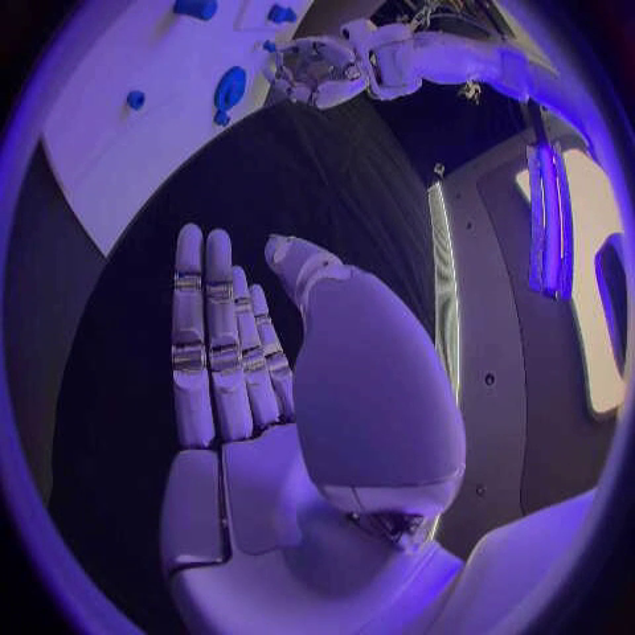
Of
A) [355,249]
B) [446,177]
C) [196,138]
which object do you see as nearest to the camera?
[196,138]

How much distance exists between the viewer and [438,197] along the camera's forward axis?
1.987 metres

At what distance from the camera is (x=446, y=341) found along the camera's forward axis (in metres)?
1.498

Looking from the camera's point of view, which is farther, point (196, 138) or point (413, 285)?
point (413, 285)

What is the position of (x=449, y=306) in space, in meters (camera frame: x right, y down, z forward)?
(1.439, -0.085, 1.573)

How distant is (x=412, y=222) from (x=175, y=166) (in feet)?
6.138

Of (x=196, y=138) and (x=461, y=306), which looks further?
(x=461, y=306)

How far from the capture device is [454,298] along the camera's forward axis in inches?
61.12

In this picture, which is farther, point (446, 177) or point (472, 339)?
point (446, 177)

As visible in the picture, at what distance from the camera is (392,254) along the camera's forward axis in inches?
46.77

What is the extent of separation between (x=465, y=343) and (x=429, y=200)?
1.785m

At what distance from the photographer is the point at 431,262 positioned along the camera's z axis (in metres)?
1.769

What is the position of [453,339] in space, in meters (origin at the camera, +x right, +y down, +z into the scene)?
(1.392, 0.185, 1.455)

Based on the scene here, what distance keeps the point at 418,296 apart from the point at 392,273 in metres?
0.468

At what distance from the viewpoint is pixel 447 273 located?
1.679 m

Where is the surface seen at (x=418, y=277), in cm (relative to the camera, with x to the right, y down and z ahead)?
(96.3, -28.7, 145.5)

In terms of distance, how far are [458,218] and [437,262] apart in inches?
22.41

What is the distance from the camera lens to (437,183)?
2.030 m

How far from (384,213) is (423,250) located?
0.795 meters

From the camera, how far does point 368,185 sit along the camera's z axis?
1.092m

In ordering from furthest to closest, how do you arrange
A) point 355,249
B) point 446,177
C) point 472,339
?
point 446,177 → point 472,339 → point 355,249

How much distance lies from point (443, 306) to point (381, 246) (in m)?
1.113

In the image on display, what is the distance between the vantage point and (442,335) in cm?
154.9
